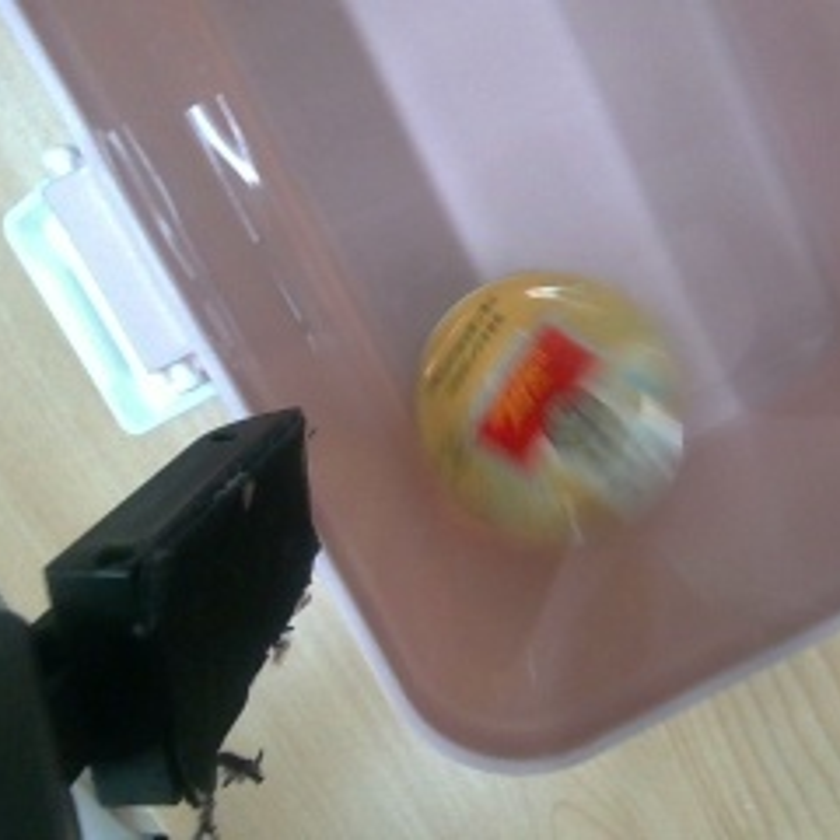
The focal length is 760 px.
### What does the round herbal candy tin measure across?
3.1 in

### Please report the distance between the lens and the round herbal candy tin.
8.7 in

